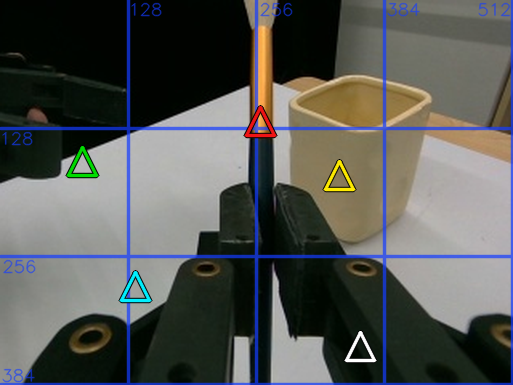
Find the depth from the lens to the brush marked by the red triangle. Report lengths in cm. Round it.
Roughly 9 cm from the viewpoint.
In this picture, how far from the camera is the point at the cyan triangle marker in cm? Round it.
The camera is 28 cm from the point at the cyan triangle marker.
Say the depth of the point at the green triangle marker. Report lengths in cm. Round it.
Close to 45 cm.
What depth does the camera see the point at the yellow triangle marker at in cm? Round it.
It's roughly 25 cm from the lens.
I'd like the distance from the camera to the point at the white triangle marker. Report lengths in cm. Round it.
That's 6 cm.
